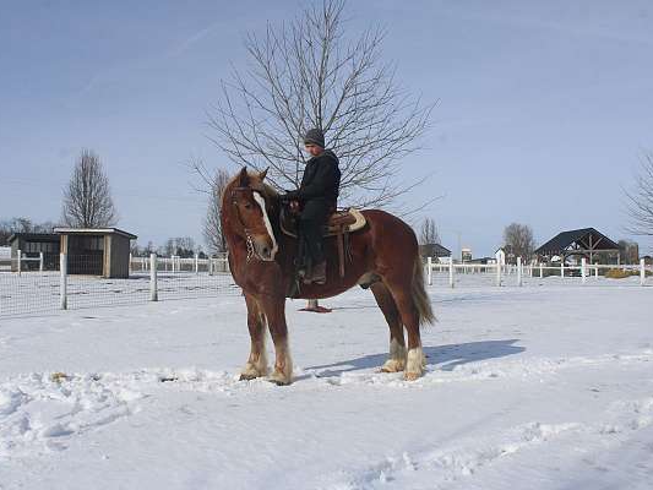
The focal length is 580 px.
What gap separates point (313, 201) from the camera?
18.3 feet

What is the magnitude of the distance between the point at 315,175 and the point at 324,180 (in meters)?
0.10

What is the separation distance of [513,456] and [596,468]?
417 millimetres

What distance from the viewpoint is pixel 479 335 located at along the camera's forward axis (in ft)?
29.9

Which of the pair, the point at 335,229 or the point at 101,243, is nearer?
the point at 335,229

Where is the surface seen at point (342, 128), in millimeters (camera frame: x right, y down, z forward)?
(390, -2852, 14135)

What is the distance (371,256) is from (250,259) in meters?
1.32

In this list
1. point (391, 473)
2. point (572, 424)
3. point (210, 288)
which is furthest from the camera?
point (210, 288)

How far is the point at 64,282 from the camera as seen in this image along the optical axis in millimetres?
13134

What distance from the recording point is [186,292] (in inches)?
794

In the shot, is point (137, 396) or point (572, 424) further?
point (137, 396)

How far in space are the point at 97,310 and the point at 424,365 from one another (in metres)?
9.31

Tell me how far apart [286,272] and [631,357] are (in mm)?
4280

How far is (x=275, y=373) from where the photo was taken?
5332 mm

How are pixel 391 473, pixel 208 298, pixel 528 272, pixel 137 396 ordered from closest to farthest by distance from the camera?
pixel 391 473 → pixel 137 396 → pixel 208 298 → pixel 528 272

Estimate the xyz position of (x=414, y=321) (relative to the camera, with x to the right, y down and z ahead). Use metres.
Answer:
(0.91, 0.79, 5.99)

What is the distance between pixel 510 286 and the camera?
26924 mm

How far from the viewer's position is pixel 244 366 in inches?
227

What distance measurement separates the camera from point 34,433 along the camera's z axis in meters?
3.64

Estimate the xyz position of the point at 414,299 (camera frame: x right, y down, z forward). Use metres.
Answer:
(0.96, 0.59, 6.27)

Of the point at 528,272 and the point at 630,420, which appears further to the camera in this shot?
the point at 528,272

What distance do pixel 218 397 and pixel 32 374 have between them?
7.01ft

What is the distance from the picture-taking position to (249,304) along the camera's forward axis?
5733 millimetres
